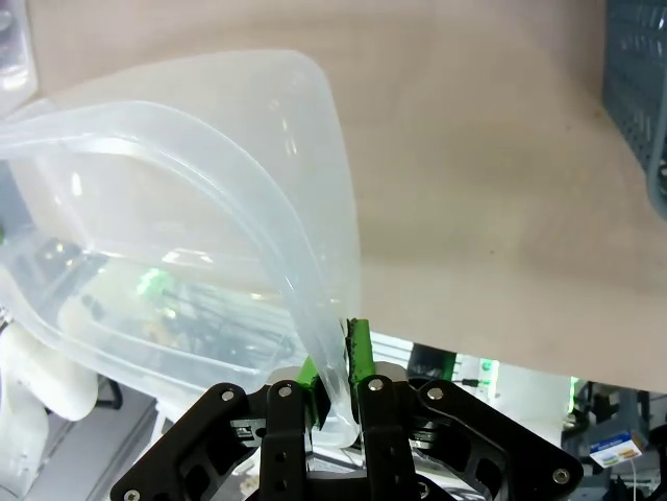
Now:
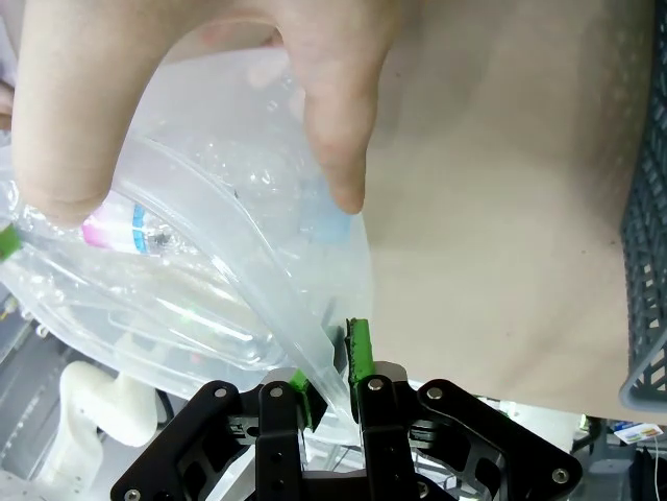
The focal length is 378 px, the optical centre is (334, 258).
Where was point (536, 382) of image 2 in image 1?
[524, 329]
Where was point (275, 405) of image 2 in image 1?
on the gripper
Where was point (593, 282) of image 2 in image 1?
[581, 171]
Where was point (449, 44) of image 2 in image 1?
out of view
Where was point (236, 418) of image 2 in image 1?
on the gripper
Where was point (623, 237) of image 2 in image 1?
[604, 104]
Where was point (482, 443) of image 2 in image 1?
on the gripper
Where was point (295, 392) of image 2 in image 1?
on the gripper
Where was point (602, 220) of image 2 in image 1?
[580, 90]
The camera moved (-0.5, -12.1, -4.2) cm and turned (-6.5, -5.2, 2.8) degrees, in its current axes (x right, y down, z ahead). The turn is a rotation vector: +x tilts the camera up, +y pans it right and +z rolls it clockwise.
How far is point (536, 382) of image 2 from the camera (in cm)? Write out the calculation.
Match in image 1: (524, 329)
Lens distortion: too large to triangulate
Depth ≈ 38.0 cm
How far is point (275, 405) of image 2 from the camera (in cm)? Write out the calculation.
Match in image 1: it moves with the camera, so can't triangulate
Depth ≈ 10.6 cm
